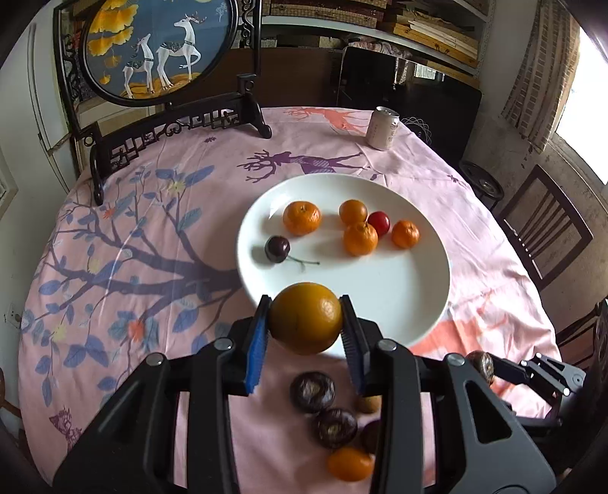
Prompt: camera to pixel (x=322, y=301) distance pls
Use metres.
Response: The depth is 0.102 metres.

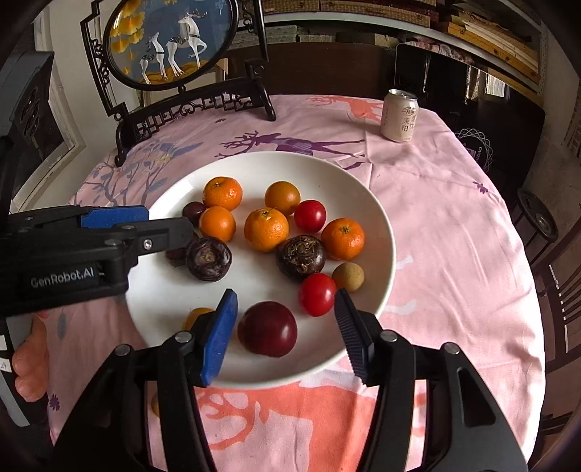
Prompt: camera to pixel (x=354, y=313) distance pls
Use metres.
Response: The depth is 0.093 metres.

